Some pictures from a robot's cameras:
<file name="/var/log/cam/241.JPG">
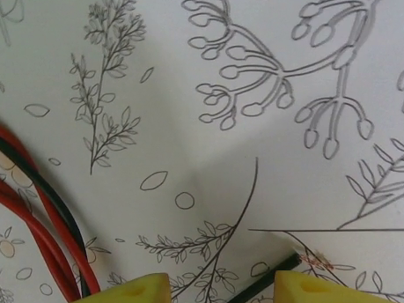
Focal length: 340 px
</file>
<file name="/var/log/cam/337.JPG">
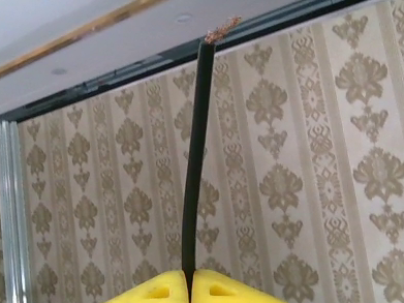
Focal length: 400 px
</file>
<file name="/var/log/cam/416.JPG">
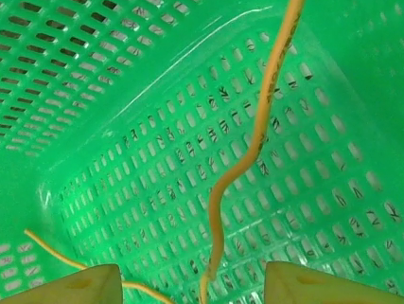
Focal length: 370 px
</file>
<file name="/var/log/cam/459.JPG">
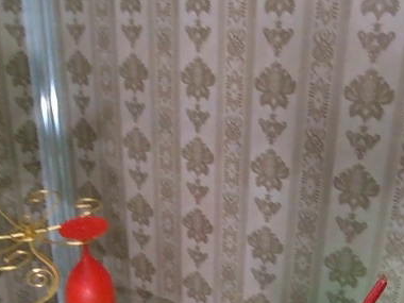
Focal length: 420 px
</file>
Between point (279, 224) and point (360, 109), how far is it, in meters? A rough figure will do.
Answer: Somewhere around 0.23 m.
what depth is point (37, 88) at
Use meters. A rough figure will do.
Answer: About 0.89 m from the camera.
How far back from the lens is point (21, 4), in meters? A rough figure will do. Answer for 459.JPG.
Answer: Approximately 0.85 m.
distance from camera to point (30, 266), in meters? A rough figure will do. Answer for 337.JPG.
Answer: Around 0.91 m.
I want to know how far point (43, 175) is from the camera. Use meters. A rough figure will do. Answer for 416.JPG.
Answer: Roughly 0.22 m.
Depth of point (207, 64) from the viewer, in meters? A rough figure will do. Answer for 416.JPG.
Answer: 0.16 m.
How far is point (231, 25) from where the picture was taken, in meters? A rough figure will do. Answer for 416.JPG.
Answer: Estimated at 0.15 m.
